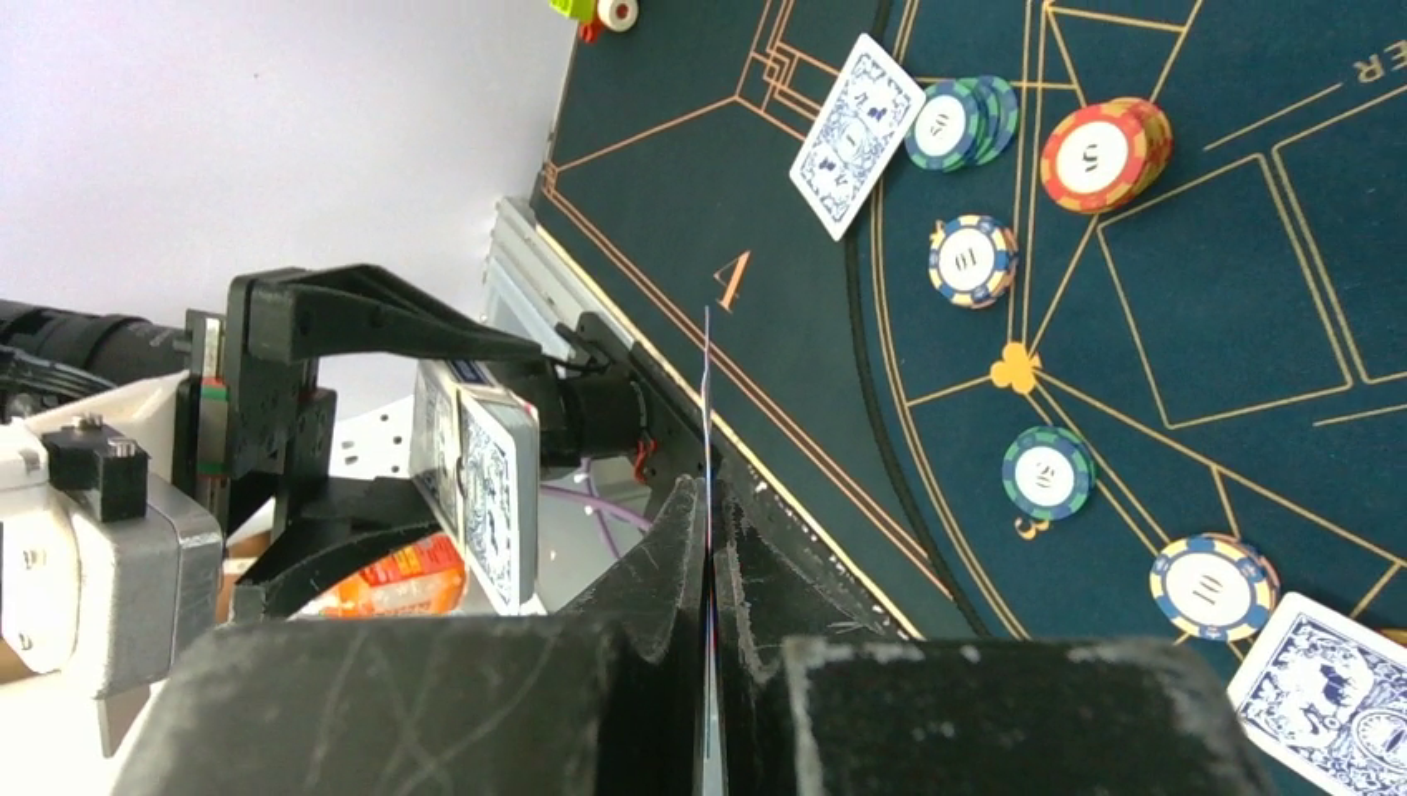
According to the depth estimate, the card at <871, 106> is 36.9 cm from the camera.
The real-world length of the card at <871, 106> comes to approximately 8.7 cm.
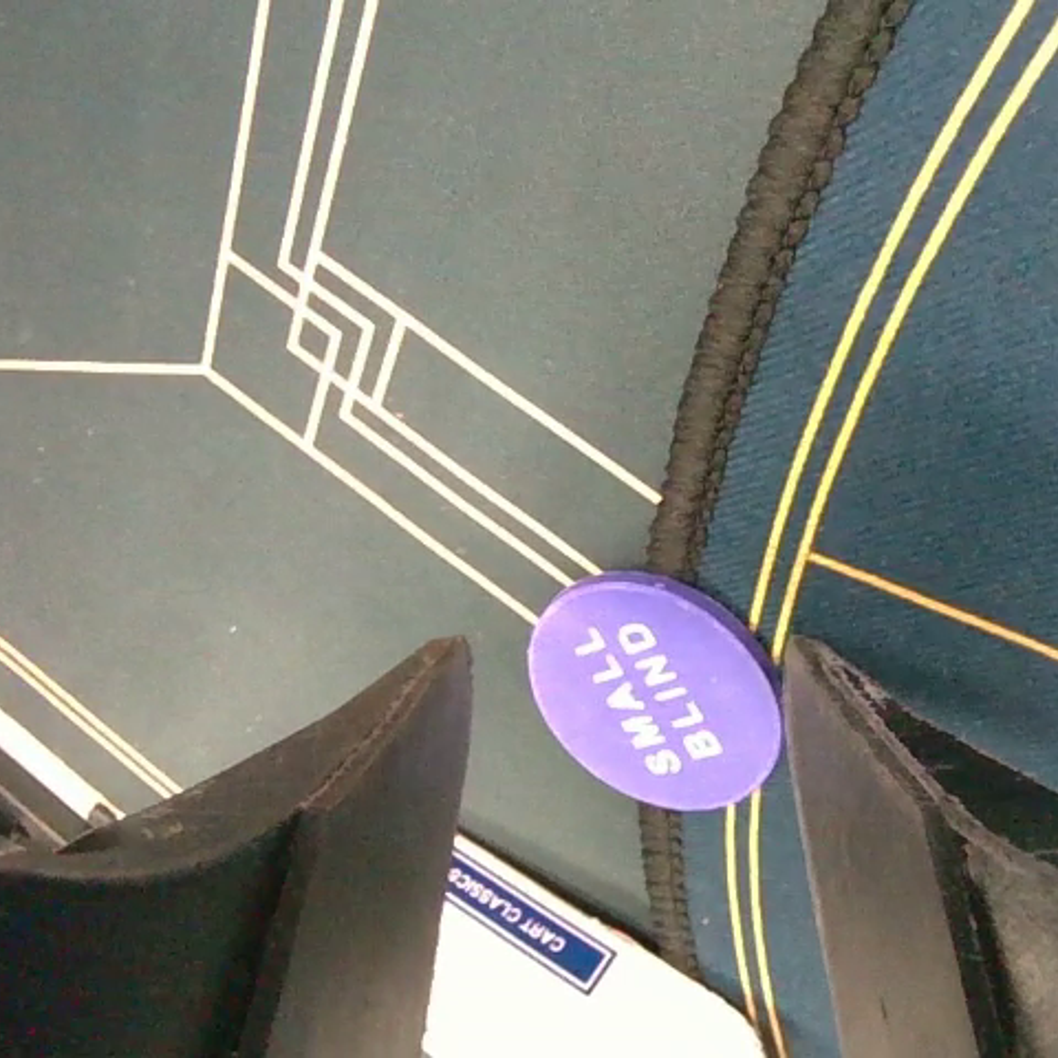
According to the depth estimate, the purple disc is 16.1 cm from the camera.
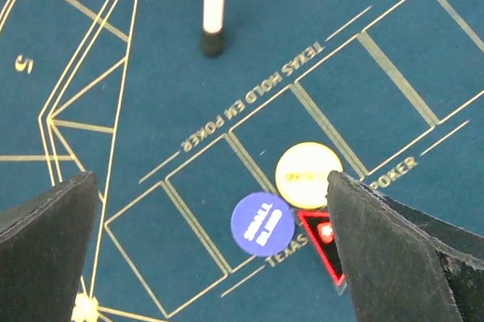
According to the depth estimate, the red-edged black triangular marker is 29.7 cm from the camera.
